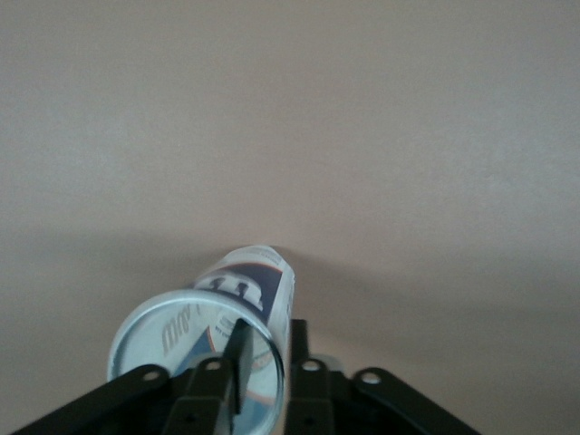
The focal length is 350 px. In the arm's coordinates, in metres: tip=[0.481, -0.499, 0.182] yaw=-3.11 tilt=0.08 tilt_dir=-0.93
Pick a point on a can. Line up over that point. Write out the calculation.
Can: pixel (258, 285)
Where the gripper would land: (270, 354)
Offset right in the image ≈ -0.010 m
Offset up in the image ≈ 0.025 m
Image right, in the arm's axes = (cos(yaw), sin(yaw)) = (cos(-3.11), sin(-3.11)) = (-1.000, -0.032)
Image up, in the arm's axes = (-sin(yaw), cos(yaw)) = (0.032, -1.000)
Move = offset right · image right + offset up · image up = -0.010 · (-1.000, -0.032) + 0.025 · (0.032, -1.000) = (0.011, -0.025) m
New position = tip + move = (0.481, -0.499) + (0.011, -0.025) = (0.492, -0.524) m
Distance to move = √(0.011² + (-0.025)²) = 0.027 m
Lined up to begin with (within 0.02 m)? 0.027 ≥ 0.02, so no
